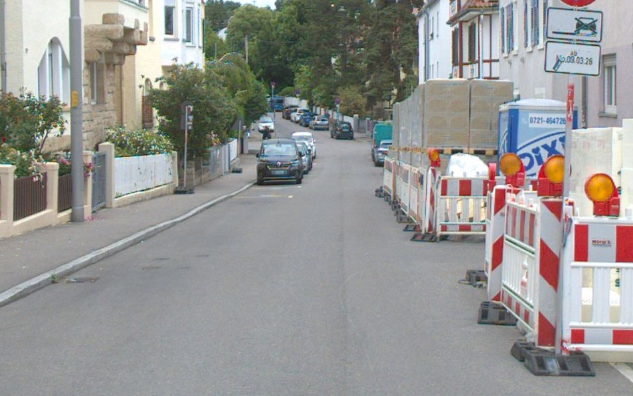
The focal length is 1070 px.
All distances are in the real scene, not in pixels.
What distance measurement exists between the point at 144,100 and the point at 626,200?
33451 mm

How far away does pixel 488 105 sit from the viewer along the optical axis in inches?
799

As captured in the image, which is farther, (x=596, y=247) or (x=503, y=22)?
(x=503, y=22)

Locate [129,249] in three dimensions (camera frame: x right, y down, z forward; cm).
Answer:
(-306, 80, 1776)

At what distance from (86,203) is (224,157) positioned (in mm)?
26249

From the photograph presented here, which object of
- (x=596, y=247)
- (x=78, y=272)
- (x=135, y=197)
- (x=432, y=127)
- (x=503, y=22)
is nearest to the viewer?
(x=596, y=247)

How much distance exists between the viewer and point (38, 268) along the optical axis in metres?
14.0

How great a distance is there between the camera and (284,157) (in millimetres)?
42875

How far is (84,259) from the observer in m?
15.1

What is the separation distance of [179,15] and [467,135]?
26.8 meters

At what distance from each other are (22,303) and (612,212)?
20.2 feet

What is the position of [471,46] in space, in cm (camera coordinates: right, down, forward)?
(716, -669, 4923)

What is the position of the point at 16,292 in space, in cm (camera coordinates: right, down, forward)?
(-326, 97, 1183)

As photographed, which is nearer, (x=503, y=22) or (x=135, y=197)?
(x=135, y=197)

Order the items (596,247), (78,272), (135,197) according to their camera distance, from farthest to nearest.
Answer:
(135,197) > (78,272) > (596,247)

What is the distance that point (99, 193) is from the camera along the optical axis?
24791mm

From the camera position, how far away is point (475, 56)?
47.4 metres

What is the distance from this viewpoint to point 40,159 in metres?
22.9

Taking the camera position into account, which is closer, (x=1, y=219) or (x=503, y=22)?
(x=1, y=219)

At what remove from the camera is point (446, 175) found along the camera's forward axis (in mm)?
20397

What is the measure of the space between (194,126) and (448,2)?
26049 mm

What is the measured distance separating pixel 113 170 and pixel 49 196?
17.3 feet

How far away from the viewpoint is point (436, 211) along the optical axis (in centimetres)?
1779
